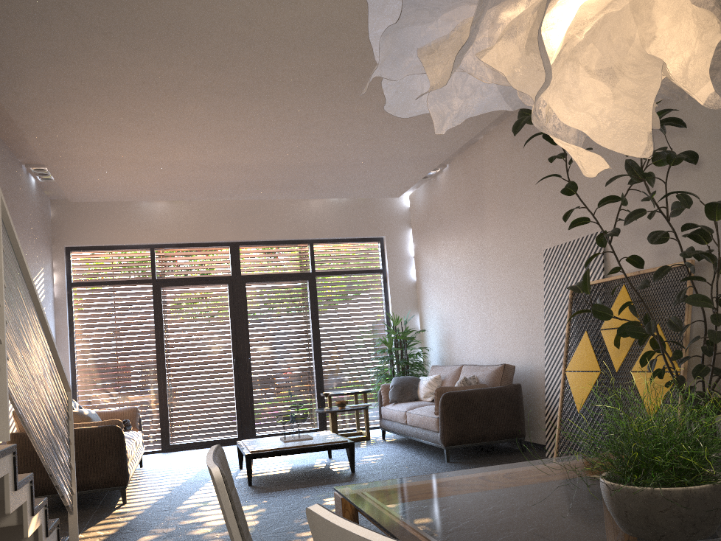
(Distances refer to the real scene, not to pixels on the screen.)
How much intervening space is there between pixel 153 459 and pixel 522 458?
472 centimetres

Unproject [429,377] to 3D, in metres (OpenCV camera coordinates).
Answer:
(0.86, 1.33, 8.07)

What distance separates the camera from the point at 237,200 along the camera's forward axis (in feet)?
31.4

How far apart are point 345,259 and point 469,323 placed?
2.53 metres

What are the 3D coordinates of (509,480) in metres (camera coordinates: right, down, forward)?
(0.44, 0.62, 1.89)

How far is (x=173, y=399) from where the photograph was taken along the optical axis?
9088mm

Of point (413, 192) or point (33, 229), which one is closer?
point (33, 229)

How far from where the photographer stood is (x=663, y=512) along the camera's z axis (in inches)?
47.1

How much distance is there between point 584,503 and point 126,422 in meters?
6.56

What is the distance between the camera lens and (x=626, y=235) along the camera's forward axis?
5315mm

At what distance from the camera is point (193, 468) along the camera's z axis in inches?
285

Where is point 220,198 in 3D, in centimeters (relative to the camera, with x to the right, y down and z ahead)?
(-192, -99, 907)

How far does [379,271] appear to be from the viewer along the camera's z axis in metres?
10.1

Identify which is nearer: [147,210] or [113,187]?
[113,187]

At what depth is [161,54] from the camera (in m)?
4.88

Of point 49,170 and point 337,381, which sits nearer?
point 49,170

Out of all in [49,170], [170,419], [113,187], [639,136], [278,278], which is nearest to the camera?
[639,136]

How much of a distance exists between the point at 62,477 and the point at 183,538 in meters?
1.06

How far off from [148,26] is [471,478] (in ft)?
12.5

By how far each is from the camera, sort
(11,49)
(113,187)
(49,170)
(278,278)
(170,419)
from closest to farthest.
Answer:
1. (11,49)
2. (49,170)
3. (113,187)
4. (170,419)
5. (278,278)

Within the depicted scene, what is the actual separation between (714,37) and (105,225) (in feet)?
28.9

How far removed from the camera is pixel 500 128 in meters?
7.31

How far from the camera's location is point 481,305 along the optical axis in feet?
25.9
